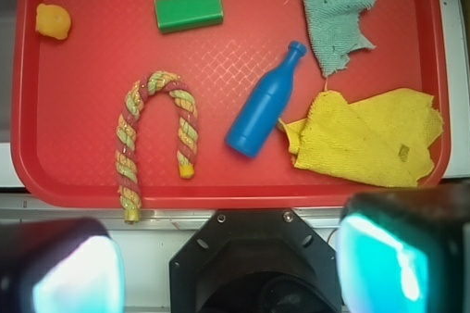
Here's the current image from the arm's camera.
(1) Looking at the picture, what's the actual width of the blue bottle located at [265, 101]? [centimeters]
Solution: 3.1 cm.
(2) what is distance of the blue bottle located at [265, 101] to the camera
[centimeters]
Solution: 25.6 cm.
